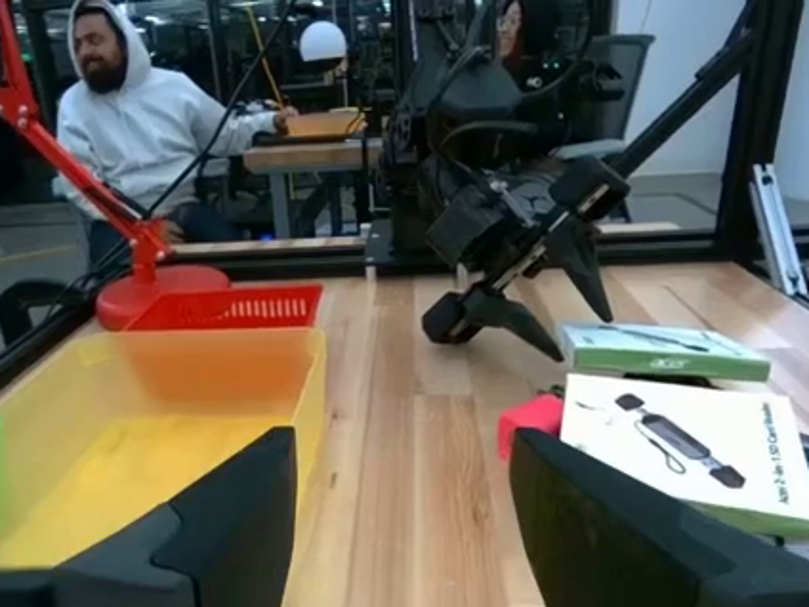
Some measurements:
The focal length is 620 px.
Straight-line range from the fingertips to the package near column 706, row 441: 27.8 centimetres.
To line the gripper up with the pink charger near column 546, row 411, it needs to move 10.7 centimetres right.
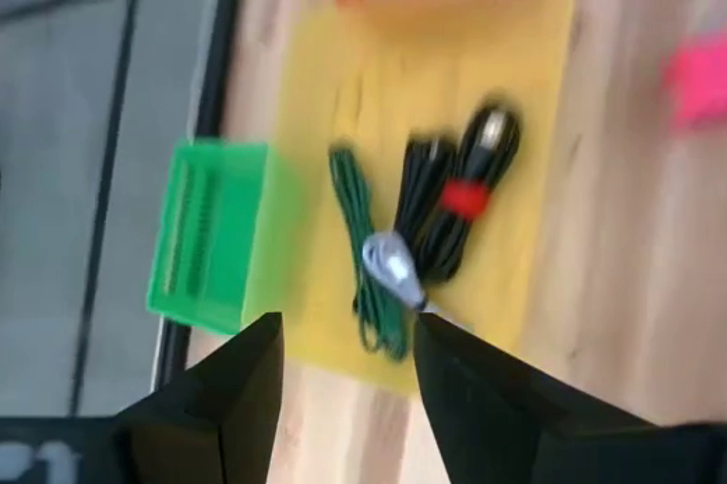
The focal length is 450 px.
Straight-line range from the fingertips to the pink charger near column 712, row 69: 26.5 centimetres.
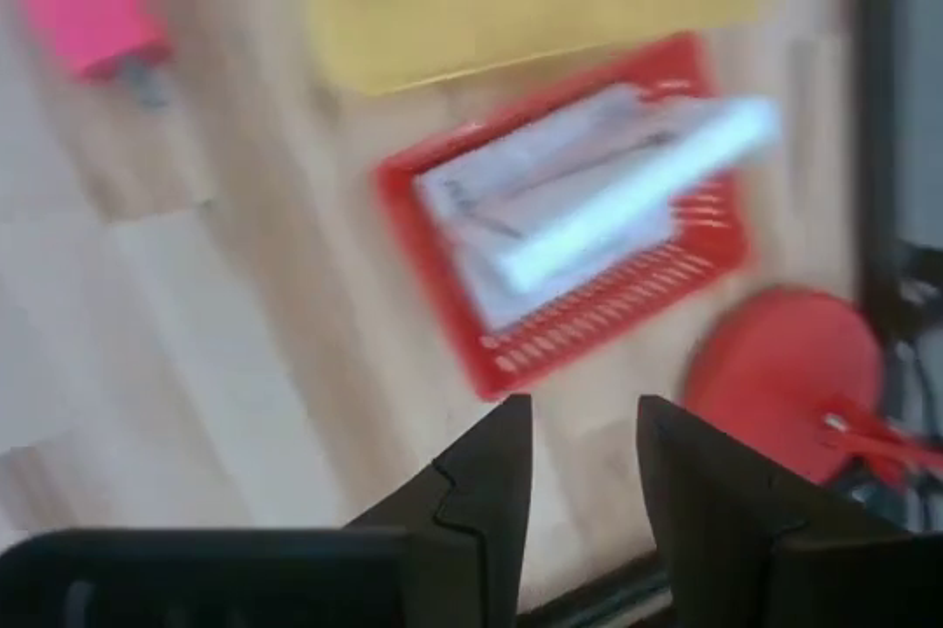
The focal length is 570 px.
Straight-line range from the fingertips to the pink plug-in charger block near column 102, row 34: 21.5 centimetres.
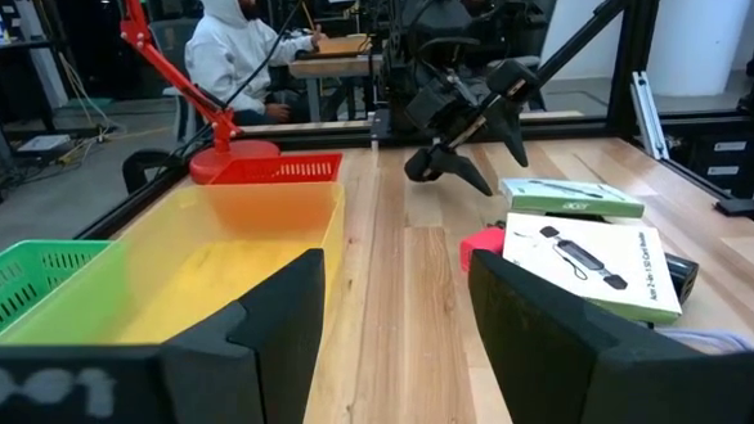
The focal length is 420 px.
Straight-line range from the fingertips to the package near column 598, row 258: 27.7 centimetres.
